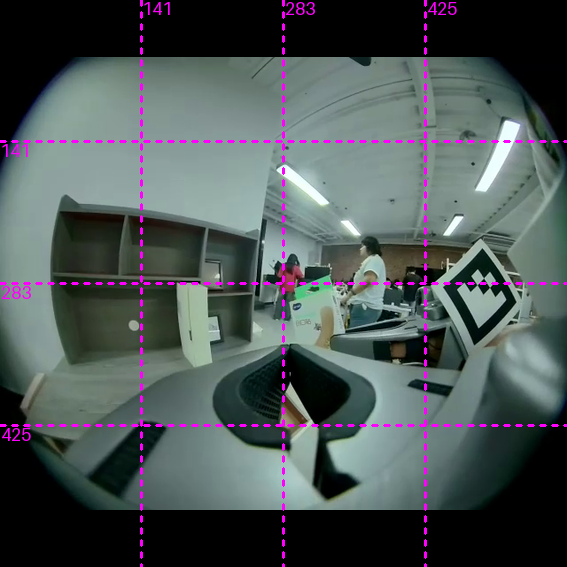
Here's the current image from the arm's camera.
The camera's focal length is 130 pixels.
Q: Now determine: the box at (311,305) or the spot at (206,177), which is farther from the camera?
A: Looks like the spot at (206,177).
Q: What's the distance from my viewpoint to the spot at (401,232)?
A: I'd estimate 3499 millimetres.
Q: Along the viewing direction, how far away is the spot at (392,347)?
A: Its depth is about 93 millimetres.
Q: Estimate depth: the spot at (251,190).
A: I'd estimate 709 millimetres.
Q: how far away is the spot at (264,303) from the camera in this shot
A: 3907 millimetres, roughly.
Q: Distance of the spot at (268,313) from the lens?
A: That's 3385 millimetres.
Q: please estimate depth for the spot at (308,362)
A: I'd estimate 82 millimetres.
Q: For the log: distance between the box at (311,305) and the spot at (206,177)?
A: roughly 780 millimetres
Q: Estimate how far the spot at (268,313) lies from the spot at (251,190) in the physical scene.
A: I get 3028 millimetres.
